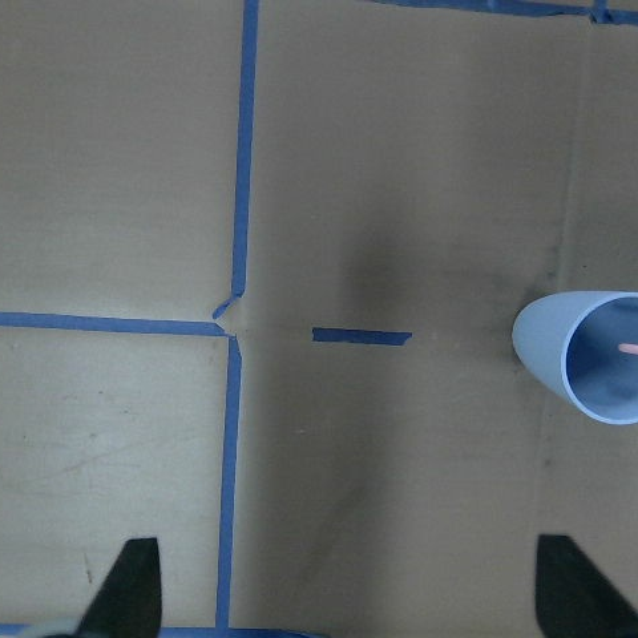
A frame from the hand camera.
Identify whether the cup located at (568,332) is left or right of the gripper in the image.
Right
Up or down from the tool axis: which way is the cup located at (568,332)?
Up
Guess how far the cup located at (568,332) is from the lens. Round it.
36 centimetres
